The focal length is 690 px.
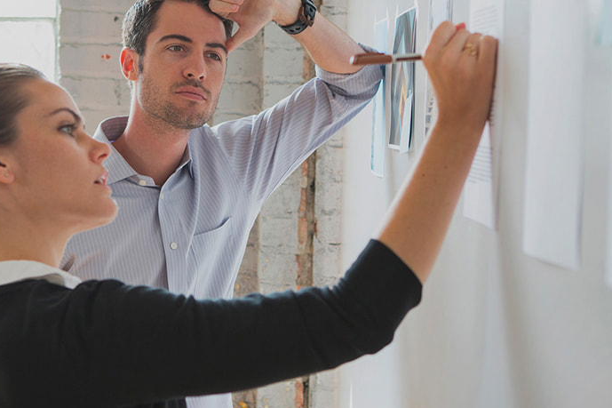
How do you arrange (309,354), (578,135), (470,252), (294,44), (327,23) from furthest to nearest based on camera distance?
(294,44)
(327,23)
(470,252)
(309,354)
(578,135)

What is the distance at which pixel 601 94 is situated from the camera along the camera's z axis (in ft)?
1.81

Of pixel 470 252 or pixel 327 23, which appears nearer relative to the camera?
pixel 470 252

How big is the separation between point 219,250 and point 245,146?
0.25 m

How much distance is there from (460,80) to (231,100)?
167cm

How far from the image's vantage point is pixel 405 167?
49.4 inches

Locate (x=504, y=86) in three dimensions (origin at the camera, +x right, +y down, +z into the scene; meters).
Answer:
(0.22, -0.13, 0.77)

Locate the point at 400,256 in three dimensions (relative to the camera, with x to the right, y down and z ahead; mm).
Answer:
(103, 57, 747)

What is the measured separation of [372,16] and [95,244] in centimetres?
88

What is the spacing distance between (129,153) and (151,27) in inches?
11.5

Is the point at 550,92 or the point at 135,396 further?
the point at 135,396

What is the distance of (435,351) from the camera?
3.46ft

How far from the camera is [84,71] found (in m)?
2.41

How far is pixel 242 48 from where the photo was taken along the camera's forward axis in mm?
2389

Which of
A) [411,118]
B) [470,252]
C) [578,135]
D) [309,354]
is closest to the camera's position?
[578,135]

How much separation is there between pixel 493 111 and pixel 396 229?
0.18 metres

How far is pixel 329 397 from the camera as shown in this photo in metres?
2.28

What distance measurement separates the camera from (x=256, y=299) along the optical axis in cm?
77

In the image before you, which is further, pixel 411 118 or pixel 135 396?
pixel 411 118

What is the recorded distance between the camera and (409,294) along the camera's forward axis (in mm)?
743

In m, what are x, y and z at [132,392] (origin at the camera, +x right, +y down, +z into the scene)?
(-0.20, 0.22, 0.77)

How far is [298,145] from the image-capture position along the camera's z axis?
5.14ft

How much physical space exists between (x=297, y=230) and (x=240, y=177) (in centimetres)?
79
